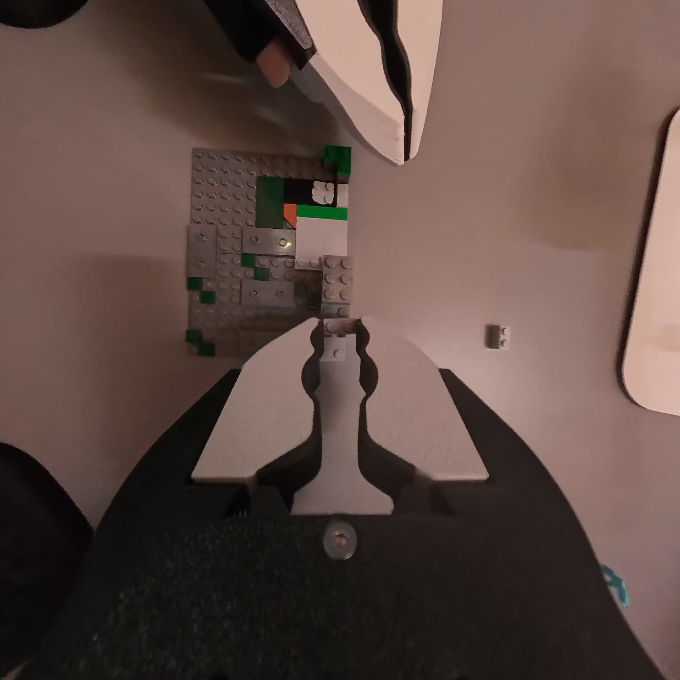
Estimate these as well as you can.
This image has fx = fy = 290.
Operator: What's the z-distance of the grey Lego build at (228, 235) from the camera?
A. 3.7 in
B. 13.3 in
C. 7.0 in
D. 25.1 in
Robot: C. 7.0 in
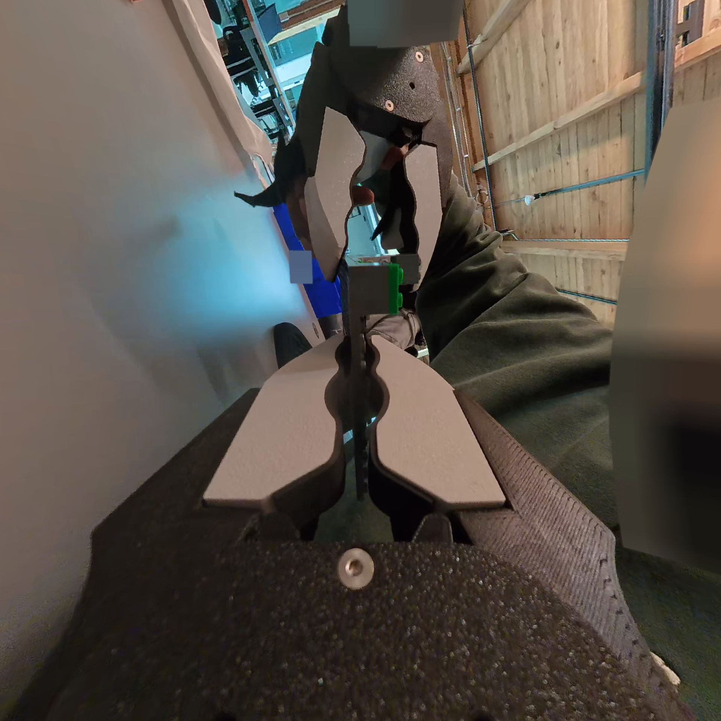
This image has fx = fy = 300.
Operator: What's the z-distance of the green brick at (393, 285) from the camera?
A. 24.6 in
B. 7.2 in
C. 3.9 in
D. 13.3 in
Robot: C. 3.9 in
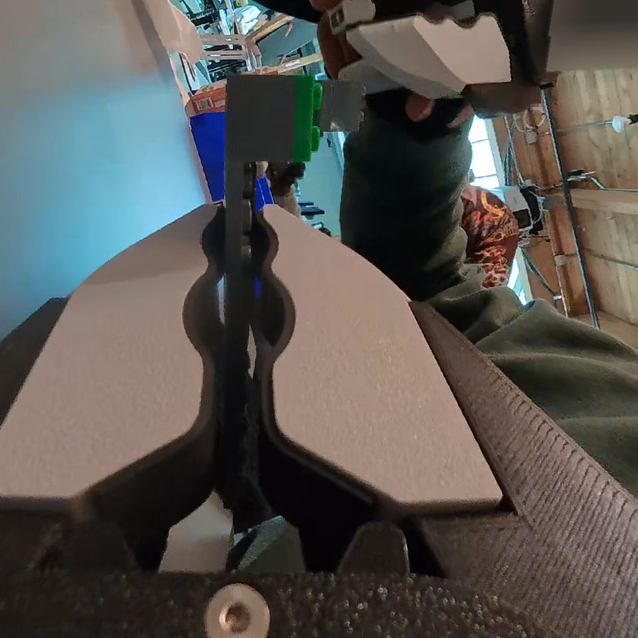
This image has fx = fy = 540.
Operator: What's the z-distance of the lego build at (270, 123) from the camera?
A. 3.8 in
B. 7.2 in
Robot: A. 3.8 in
